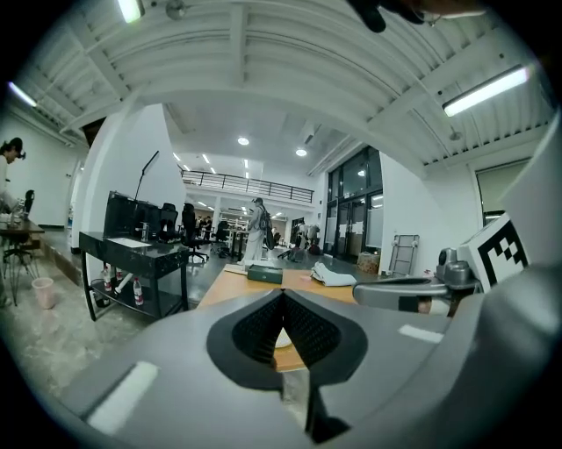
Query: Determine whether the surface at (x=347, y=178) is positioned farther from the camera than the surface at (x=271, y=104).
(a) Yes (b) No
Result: a
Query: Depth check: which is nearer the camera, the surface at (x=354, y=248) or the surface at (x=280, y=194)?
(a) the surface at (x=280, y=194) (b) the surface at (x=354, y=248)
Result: b
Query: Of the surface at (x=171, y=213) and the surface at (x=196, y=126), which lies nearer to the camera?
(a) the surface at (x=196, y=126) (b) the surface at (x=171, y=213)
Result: b
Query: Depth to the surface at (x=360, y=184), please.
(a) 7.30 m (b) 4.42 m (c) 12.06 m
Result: b
